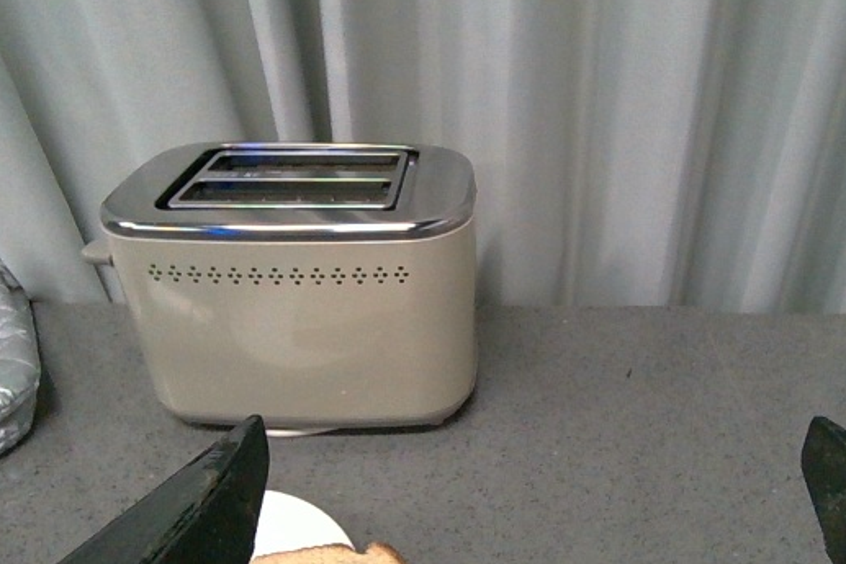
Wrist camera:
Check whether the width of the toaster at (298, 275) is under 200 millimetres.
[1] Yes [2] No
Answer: 2
